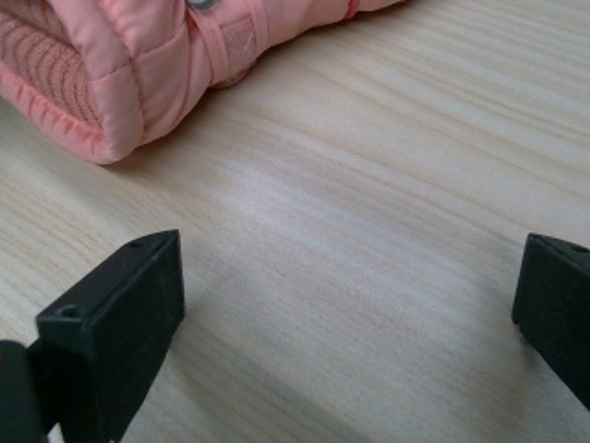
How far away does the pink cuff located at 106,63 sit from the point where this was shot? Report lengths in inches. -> The pink cuff located at 106,63 sits about 3.5 inches away.
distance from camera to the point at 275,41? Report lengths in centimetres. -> Depth: 13.3 centimetres.
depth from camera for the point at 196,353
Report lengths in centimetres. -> Roughly 9.9 centimetres from the viewpoint.
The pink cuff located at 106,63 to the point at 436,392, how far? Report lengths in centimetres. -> I get 10.5 centimetres.
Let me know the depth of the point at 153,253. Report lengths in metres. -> About 0.075 metres from the camera.
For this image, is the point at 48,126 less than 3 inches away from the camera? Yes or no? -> no
